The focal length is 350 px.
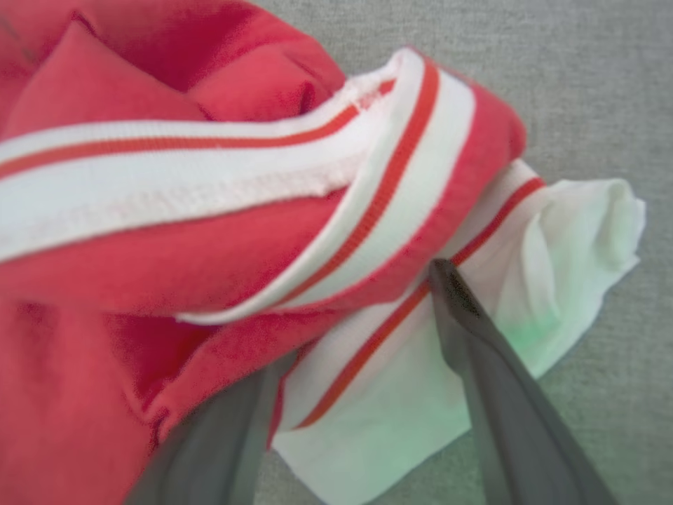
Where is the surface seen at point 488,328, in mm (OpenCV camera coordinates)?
(35, 17, 76)

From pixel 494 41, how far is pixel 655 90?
56mm

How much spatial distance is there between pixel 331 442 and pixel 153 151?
0.087 metres

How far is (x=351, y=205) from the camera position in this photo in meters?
0.061

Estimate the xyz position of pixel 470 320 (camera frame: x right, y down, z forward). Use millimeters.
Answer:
(31, 16, 78)

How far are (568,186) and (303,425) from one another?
0.103m

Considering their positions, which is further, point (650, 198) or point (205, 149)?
point (650, 198)

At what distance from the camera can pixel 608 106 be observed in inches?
4.04

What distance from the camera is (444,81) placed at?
6.8 centimetres

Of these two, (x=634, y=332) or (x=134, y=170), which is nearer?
(x=134, y=170)

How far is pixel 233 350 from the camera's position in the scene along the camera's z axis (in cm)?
7.2

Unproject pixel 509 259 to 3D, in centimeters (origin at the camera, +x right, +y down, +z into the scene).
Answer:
(4.9, 0.2, 9.3)

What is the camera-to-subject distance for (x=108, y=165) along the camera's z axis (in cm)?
6.0

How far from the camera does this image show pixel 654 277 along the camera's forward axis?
9.2cm

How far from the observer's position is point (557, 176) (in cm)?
10.2

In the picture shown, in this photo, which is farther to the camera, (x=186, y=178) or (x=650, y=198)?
(x=650, y=198)

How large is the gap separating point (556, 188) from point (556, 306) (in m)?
0.033

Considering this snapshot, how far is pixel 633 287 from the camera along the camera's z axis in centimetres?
9.3

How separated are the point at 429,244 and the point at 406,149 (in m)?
0.019

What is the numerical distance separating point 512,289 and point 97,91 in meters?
0.108

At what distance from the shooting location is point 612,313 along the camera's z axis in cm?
9.3
